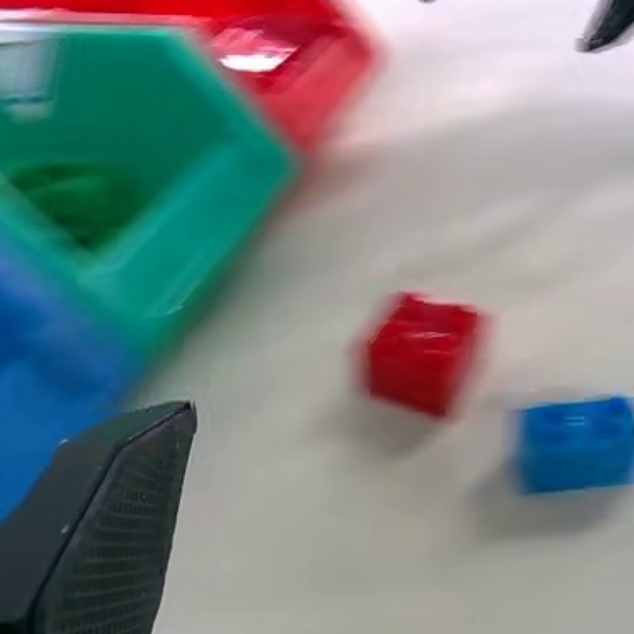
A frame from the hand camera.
(1) I need the width of the red block at 421,359. (Unit: cm) Use a full sentence.
Solution: A grasp on the red block at 421,359 requires a jaw opening of about 3 cm.
(2) When you look at this picture and think about how far things are from the camera, which would you say is nearer, the small blue block at 576,444 or the green block at 139,244? Use a full sentence.
Solution: Depth-wise, of the small blue block at 576,444 and the green block at 139,244, the nearer is the small blue block.
(3) How far are the green block at 139,244 and the red block at 421,359 from each other? (Unit: cm) Use a full sentence.
Solution: The distance of the green block at 139,244 from the red block at 421,359 is about 9 cm.
